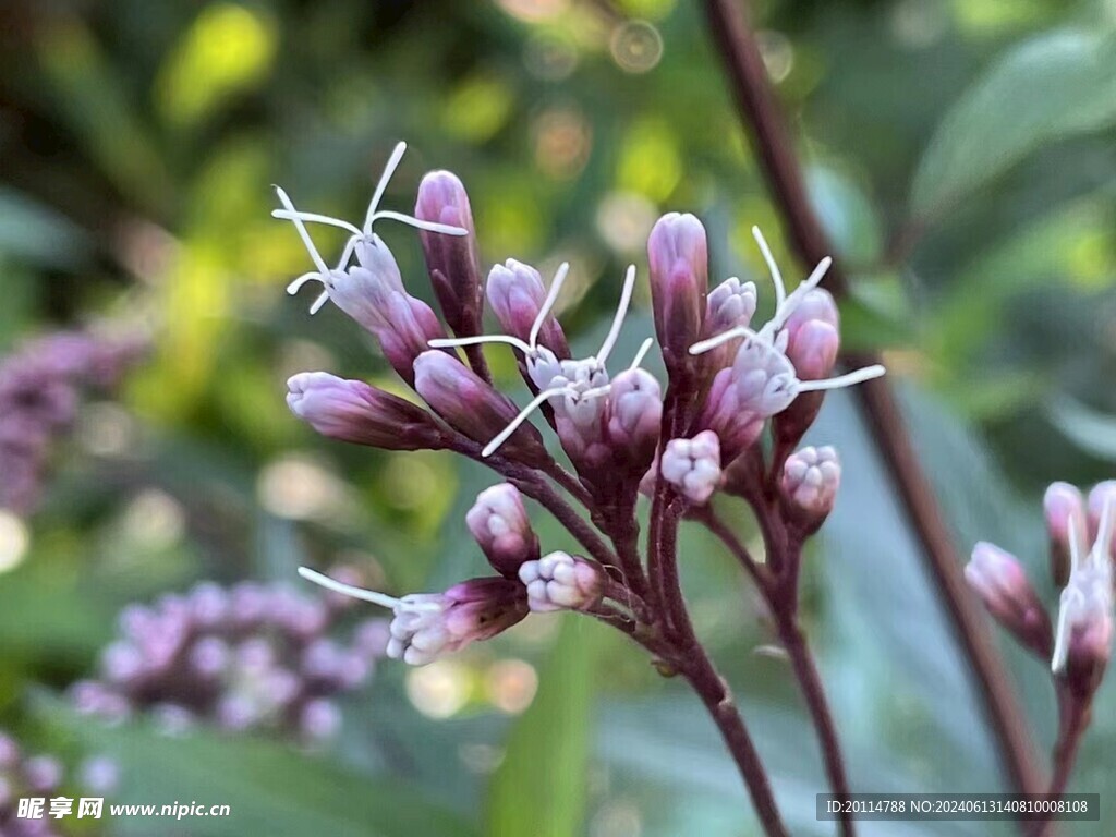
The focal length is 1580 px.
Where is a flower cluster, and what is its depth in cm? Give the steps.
Pixel: (575, 411)
Edge pixels: (290, 379), (835, 456)
Size in the image = √((835 - 290)² + (456 - 379)²) = 550 px
Physical size ≈ 2.0 cm
Distance from the camera = focal length × physical size / size in the image = 1580 × 2.0 / 550 = 5.7 cm
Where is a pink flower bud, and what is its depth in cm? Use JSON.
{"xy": [451, 251], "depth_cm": 6.1}
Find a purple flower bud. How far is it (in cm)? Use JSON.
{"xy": [444, 614], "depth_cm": 5.6}
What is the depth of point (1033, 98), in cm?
7.6
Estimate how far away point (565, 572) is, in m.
0.054
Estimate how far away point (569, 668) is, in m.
0.066
